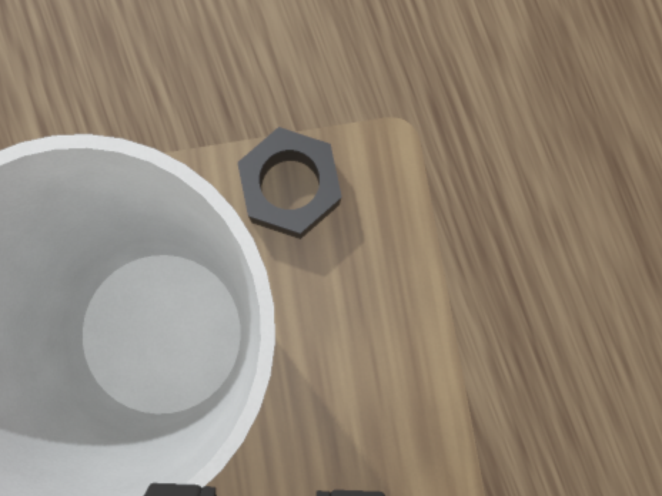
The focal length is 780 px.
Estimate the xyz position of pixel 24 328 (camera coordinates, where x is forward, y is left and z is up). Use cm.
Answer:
(22.6, 9.0, -2.4)

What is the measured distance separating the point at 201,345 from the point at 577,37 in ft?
0.57

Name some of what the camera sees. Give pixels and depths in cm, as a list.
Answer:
- nut [281, 153]: 26.7 cm
- cup [72, 334]: 25.8 cm

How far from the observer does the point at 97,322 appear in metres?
0.27

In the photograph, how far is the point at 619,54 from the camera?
289 mm

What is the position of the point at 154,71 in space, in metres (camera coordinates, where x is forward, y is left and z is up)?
(0.283, 0.064, 0.064)

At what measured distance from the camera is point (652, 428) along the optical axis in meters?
0.27

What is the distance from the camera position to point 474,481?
0.27m

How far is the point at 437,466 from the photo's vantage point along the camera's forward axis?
27.0cm

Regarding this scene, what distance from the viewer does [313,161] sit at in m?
0.26

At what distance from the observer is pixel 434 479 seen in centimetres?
26.9

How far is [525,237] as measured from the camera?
28.0 centimetres
